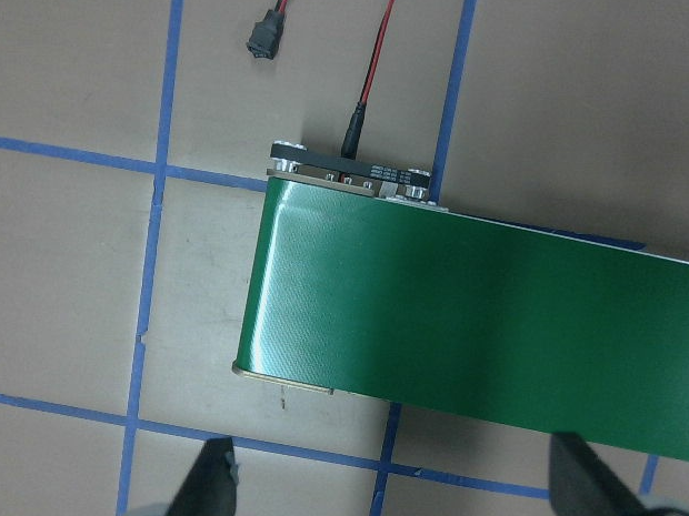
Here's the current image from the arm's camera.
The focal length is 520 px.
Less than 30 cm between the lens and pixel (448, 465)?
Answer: No
